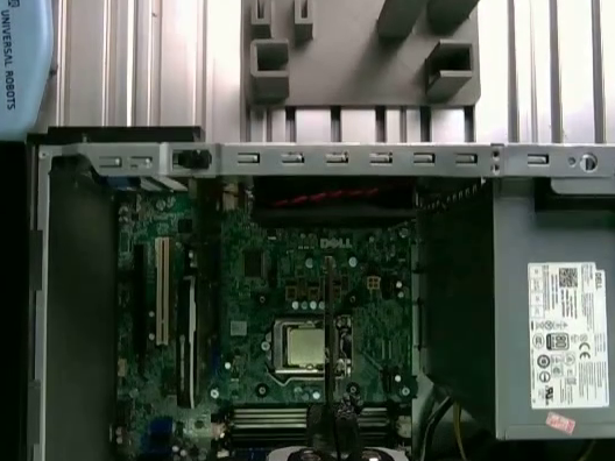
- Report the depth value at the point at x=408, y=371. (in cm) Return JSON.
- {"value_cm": 38.2}
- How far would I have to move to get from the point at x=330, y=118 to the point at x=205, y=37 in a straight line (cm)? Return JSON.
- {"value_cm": 13.1}
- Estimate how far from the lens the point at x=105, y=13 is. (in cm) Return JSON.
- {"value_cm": 40.8}
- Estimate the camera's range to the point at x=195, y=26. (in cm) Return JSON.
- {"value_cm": 40.9}
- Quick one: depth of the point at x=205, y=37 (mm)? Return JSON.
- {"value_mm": 409}
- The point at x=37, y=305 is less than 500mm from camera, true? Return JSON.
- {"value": true}
